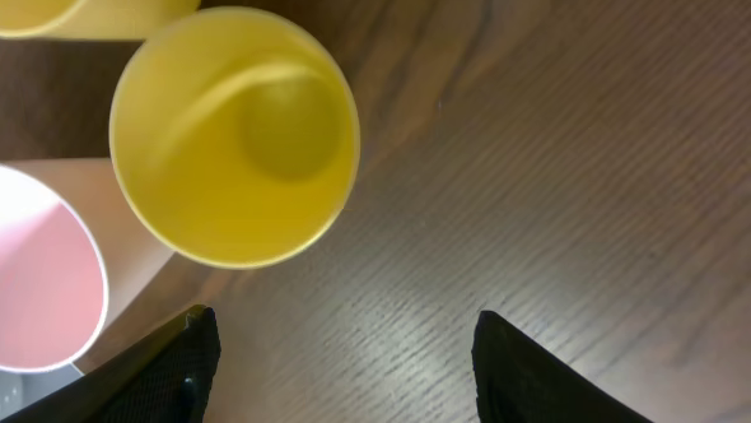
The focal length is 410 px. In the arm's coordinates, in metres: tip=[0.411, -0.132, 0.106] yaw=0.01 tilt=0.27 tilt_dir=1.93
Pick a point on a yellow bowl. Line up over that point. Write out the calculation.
Yellow bowl: at (234, 136)
Going straight down, the gripper lands at: (363, 222)
Gap right in the image ≈ -0.059 m
Gap up in the image ≈ 0.044 m
Image right, in the arm's axes = (cos(yaw), sin(yaw)) = (cos(0.01), sin(0.01)) = (1.000, 0.010)
Image up, in the arm's axes = (-sin(yaw), cos(yaw)) = (-0.010, 1.000)
Move = gap right × image right + gap up × image up = -0.059 × (1.000, 0.010) + 0.044 × (-0.010, 1.000) = (-0.059, 0.043) m
Goal = tip + move = (0.411, -0.132) + (-0.059, 0.043) = (0.352, -0.089) m
Length of the move = √((-0.059)² + 0.043²) = 0.073 m
Lined up already (within 0.02 m)? 0.073 ≥ 0.02, so no
